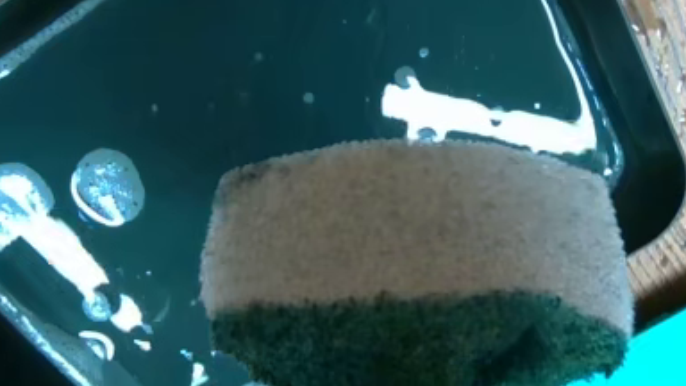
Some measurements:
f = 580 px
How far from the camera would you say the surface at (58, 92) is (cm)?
~22.4 cm

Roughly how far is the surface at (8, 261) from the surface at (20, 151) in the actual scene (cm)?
~4.8 cm

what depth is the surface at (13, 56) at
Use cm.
~21.7 cm

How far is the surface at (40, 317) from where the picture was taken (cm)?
~25.3 cm

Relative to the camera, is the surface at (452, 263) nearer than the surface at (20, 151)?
yes

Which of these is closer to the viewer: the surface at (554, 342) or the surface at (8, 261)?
the surface at (554, 342)

